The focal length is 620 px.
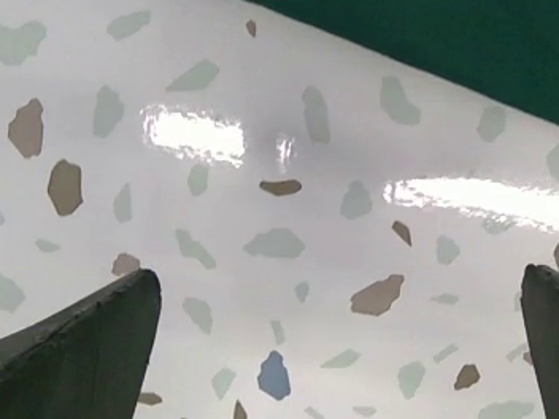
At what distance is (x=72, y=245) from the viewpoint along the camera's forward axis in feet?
0.77

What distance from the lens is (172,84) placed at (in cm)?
20.8

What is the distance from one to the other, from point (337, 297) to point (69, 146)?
0.11 metres

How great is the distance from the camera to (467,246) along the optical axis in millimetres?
212

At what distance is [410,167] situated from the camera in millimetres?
205

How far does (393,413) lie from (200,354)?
0.08 meters

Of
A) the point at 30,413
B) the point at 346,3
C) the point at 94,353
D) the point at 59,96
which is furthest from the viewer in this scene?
the point at 59,96

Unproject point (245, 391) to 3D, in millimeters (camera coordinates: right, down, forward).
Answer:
(-12, 70, 248)

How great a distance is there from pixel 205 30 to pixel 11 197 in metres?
0.09

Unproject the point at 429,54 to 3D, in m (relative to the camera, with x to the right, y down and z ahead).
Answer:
(0.047, -0.049, 0.189)

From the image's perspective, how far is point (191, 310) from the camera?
23.8 cm

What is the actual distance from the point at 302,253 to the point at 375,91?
64 millimetres

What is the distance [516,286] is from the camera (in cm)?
21.5

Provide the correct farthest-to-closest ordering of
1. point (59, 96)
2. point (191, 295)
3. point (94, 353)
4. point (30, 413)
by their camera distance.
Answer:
1. point (191, 295)
2. point (59, 96)
3. point (94, 353)
4. point (30, 413)

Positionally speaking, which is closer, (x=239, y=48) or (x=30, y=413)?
(x=30, y=413)

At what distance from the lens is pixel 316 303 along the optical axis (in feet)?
0.75

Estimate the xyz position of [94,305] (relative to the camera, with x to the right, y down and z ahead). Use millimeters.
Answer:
(-34, 18, 123)

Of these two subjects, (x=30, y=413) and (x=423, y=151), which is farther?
(x=423, y=151)

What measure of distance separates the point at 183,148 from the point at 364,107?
0.06 m

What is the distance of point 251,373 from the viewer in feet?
0.80

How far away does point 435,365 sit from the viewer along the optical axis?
0.761 ft

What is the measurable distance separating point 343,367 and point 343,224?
59mm

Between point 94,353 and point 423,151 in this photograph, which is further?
point 423,151
